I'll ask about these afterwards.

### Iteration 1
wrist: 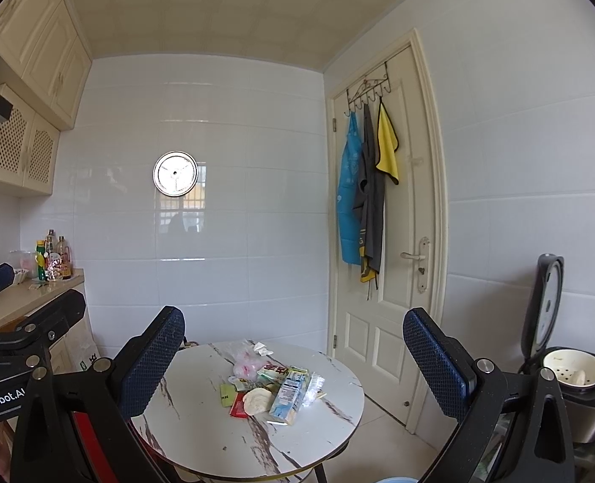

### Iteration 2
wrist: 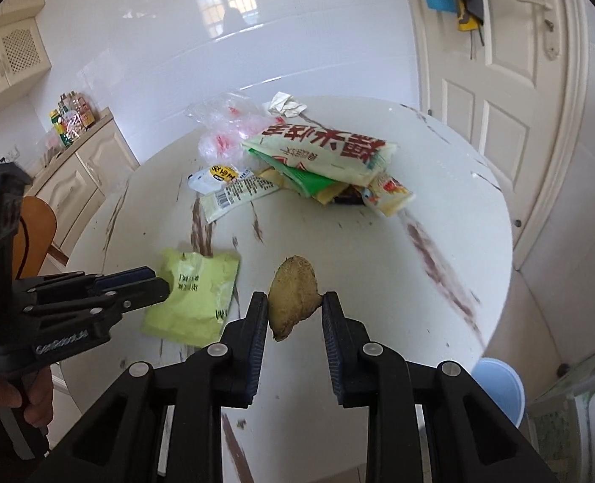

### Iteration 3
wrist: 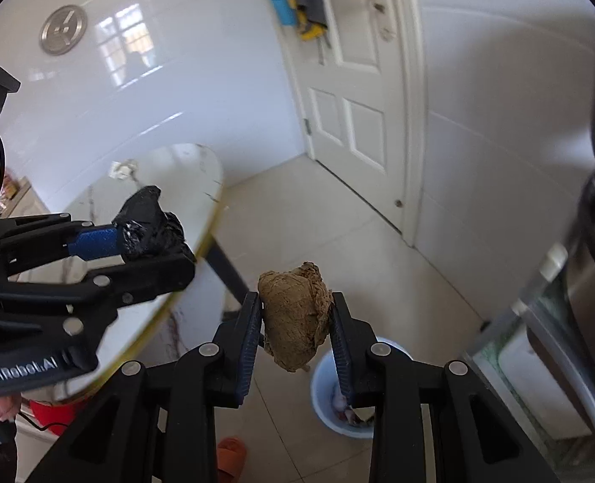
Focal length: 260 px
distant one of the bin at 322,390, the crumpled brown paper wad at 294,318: The bin.
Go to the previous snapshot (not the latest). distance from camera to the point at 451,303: 0.130 m.
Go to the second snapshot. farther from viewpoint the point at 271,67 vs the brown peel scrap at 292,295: The point at 271,67.
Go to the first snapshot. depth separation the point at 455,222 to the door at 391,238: 0.354 m.
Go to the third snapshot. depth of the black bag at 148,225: 0.121 m.
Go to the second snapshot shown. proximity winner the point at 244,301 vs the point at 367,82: The point at 244,301.
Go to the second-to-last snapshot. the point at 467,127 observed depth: 0.873 m.
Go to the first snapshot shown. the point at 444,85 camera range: 0.819 m.
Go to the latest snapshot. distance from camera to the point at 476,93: 0.402 m.
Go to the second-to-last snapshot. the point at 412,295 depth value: 0.141 m.
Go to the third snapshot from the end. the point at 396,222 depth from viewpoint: 1.200 m.
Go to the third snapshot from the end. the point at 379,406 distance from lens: 1.240 m.
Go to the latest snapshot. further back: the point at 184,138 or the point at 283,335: The point at 184,138.
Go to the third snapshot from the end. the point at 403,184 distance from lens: 1.137 m.
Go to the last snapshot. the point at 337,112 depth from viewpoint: 1.036 m.
